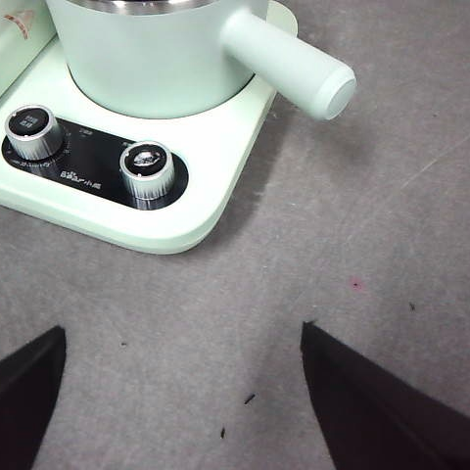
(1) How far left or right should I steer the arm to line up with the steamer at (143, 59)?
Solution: 0.024 m left
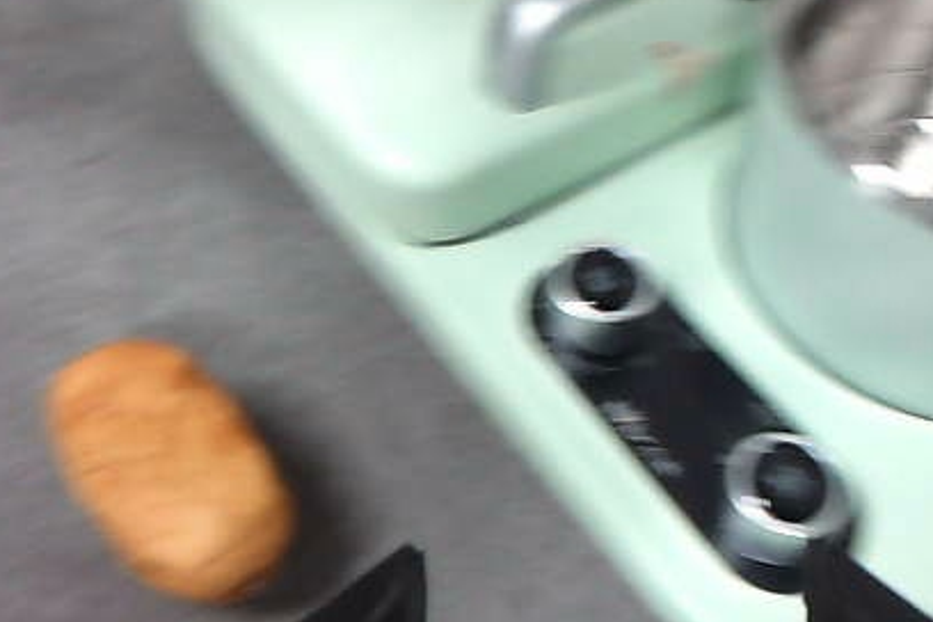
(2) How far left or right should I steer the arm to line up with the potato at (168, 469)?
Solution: 0.133 m left
